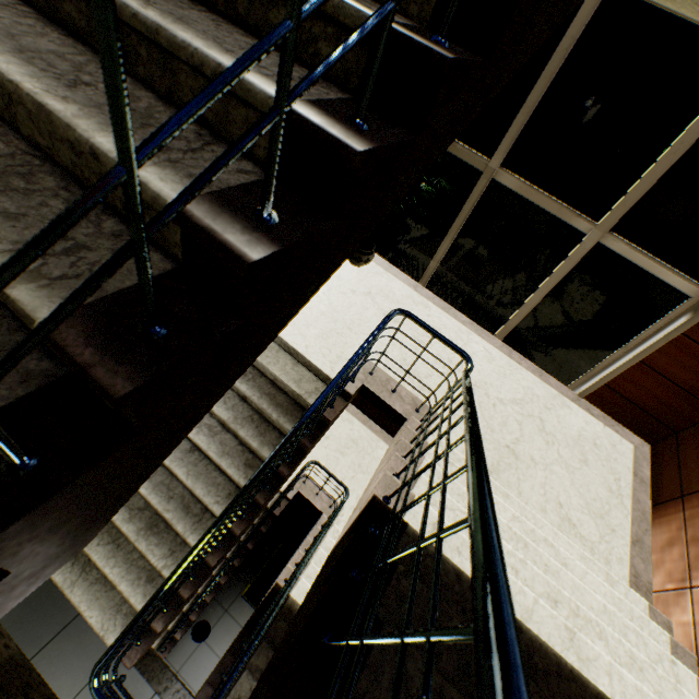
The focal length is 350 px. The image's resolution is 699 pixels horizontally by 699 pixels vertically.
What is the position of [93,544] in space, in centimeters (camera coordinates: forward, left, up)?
(333, 244, -186)

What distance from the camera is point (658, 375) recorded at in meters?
4.11

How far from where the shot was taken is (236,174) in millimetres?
872

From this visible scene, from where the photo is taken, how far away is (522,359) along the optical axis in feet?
16.0

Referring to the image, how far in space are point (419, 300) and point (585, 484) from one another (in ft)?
9.63

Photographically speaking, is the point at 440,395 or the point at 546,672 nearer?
the point at 546,672

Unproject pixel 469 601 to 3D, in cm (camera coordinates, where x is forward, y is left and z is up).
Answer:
(173, -59, -125)

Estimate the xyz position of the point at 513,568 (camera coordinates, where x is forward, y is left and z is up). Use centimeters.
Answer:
(227, -107, -142)

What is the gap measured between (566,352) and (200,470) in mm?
4759

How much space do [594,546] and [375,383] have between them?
262 centimetres

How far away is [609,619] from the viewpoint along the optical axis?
2430mm

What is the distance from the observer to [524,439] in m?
3.96

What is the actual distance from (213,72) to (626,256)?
4.52 meters

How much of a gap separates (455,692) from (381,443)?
6.25m

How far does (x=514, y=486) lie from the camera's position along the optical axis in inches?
139

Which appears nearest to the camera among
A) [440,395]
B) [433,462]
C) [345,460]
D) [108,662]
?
[433,462]

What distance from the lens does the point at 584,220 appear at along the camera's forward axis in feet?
12.7

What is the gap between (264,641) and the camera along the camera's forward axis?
3803mm

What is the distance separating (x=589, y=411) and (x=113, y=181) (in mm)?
5530

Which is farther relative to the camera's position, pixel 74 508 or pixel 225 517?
pixel 225 517

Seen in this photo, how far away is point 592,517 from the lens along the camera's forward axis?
3576mm

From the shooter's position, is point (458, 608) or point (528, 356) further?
point (528, 356)

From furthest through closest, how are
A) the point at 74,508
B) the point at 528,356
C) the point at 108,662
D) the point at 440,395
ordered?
the point at 528,356 > the point at 440,395 > the point at 108,662 > the point at 74,508
